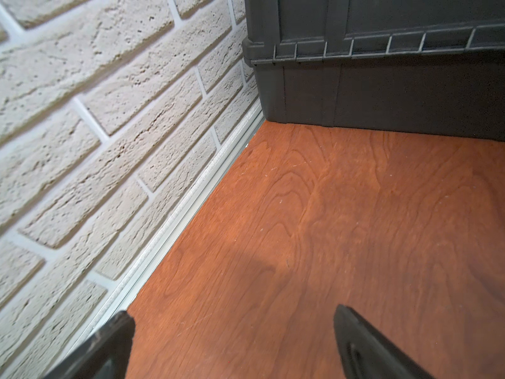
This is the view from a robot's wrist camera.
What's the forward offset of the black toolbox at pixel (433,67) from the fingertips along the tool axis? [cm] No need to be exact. 18
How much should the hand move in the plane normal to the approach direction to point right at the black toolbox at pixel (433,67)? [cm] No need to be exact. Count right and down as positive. (19, -10)
